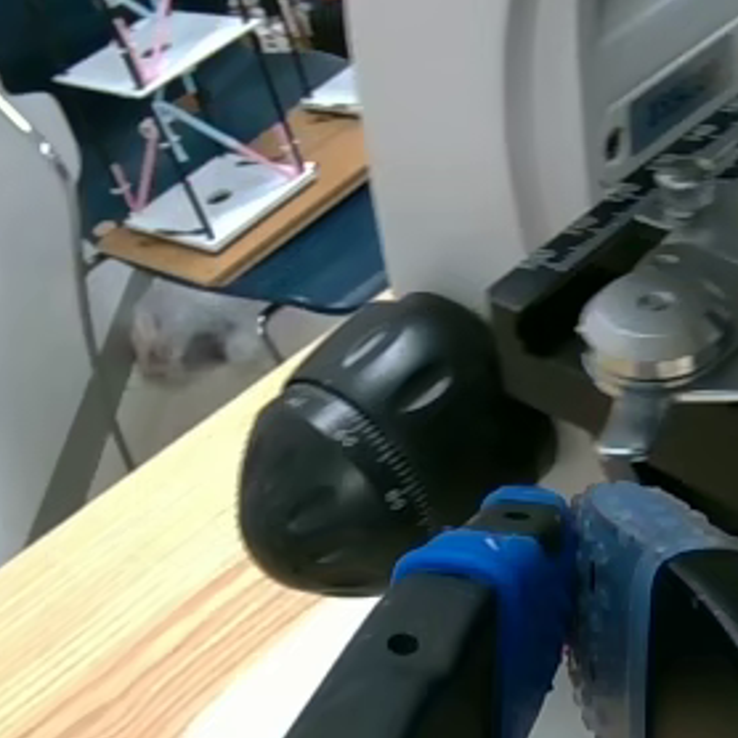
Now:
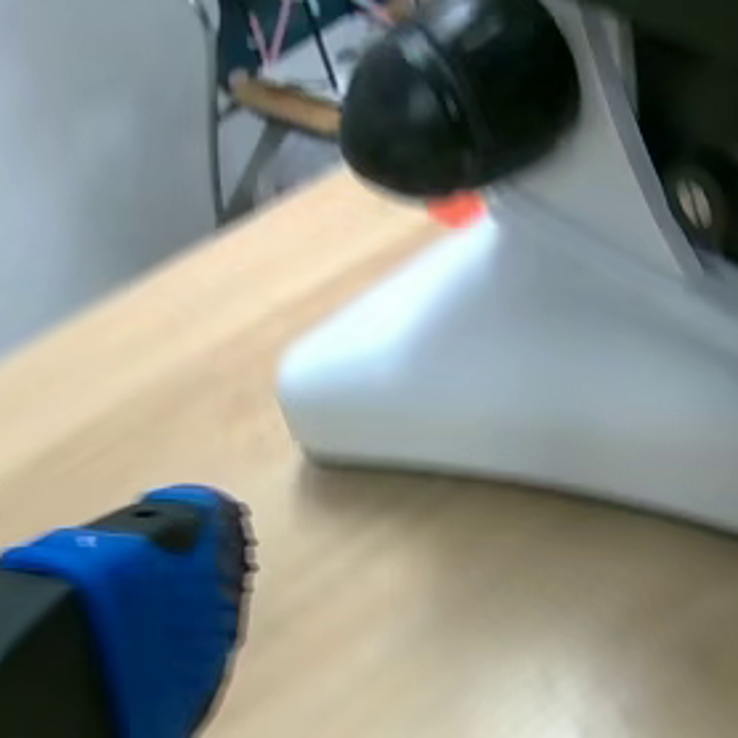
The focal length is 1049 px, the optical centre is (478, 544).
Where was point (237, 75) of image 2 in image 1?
[103, 227]
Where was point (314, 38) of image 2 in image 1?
[182, 183]
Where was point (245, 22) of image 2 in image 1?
[107, 171]
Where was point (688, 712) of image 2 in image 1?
out of view
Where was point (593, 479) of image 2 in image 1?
out of view
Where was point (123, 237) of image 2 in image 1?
out of view
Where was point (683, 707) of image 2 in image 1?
out of view
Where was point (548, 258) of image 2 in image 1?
hidden
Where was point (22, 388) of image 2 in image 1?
out of view
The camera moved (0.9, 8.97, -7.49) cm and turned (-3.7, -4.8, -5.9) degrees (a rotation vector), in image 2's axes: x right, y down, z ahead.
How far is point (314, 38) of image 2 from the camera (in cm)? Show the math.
In image 1: (182, 183)
Lens distortion: small
With the camera's turn undone = (182, 183) rotated by (3.7, 4.8, 5.9) degrees = (311, 89)
Disparity in y = 89 − 38 = 51 px
Pixels from centre = 89 − 544 = -455 px
Depth = (focal length × move down − pixels from centre × move ahead) ÷ disparity = (1049 × 8.97 − (-455) × (-7.49)) ÷ 51 = (9409.53 − 3407.95) ÷ 51 = 6001.58 ÷ 51 = 117.7 cm
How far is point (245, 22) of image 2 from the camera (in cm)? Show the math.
In image 1: (107, 171)
Lens distortion: small
With the camera's turn undone = (107, 171) rotated by (3.7, 4.8, 5.9) degrees = (238, 71)
Disparity in y = 71 − 22 = 49 px
Pixels from centre = 71 − 544 = -473 px
Depth = (focal length × move down − pixels from centre × move ahead) ÷ disparity = (1049 × 8.97 − (-473) × (-7.49)) ÷ 49 = (9409.53 − 3542.77) ÷ 49 = 5866.76 ÷ 49 = 119.7 cm
